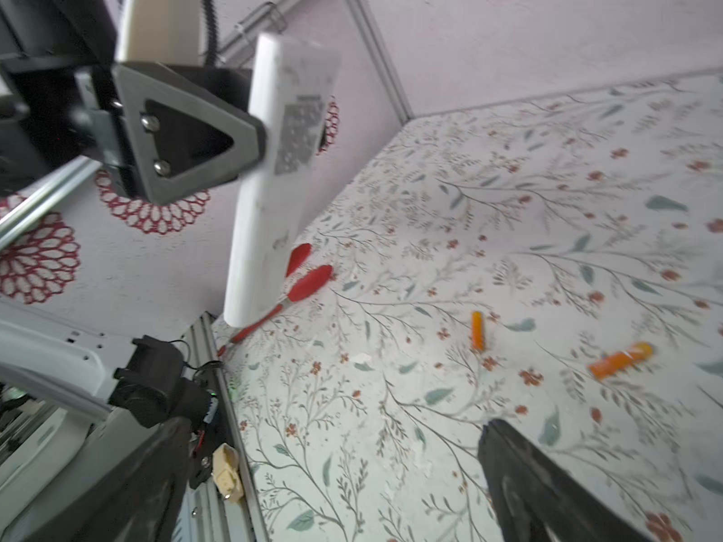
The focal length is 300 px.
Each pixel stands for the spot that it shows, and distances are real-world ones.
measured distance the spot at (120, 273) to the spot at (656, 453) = 819 millimetres.
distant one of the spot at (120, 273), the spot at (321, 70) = The spot at (120, 273).
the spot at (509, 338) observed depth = 313 millimetres.
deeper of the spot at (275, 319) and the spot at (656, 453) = The spot at (275, 319).
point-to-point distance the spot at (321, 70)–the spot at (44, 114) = 202 millimetres.
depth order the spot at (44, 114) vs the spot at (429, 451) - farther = The spot at (429, 451).
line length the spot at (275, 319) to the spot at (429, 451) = 348 millimetres.
